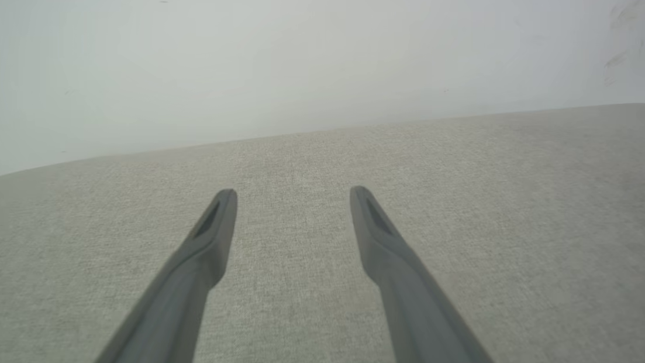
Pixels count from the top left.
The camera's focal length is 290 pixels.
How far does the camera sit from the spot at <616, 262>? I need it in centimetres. It's roughly 18.2 centimetres from the lens.
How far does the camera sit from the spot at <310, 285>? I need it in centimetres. It's roughly 17.6 centimetres from the lens.
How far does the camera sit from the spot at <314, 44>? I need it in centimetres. It's roughly 48.8 centimetres from the lens.
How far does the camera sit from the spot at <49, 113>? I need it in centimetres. It's roughly 48.9 centimetres from the lens.
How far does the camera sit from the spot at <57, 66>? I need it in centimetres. It's roughly 44.7 centimetres from the lens.
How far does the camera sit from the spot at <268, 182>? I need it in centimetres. It's roughly 27.0 centimetres from the lens.
